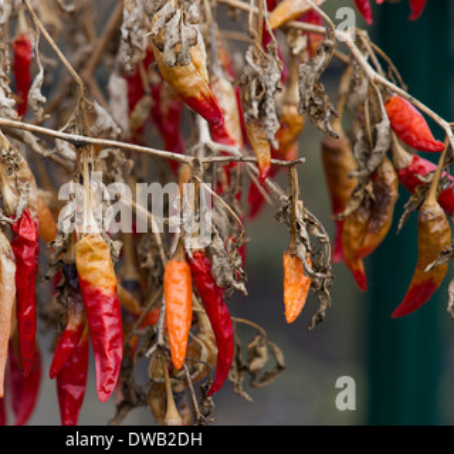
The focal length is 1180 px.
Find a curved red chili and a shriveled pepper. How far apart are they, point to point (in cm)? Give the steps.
Curved red chili: at (26, 283), depth ~ 44.0 cm
Shriveled pepper: at (101, 309), depth ~ 43.8 cm
Difference across the image ~ 3.0 cm
Depth difference = 44.0 - 43.8 = 0.2 cm
Total distance = sqrt(difference across the image**2 + depth difference**2) = sqrt(3.0**2 + 0.2**2) = 3.0 cm
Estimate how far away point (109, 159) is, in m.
0.489
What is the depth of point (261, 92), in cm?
45.3
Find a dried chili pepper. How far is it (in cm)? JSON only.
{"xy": [0, 311], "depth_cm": 42.3}
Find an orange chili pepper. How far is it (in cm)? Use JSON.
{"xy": [178, 305], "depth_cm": 43.6}
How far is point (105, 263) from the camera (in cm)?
43.4
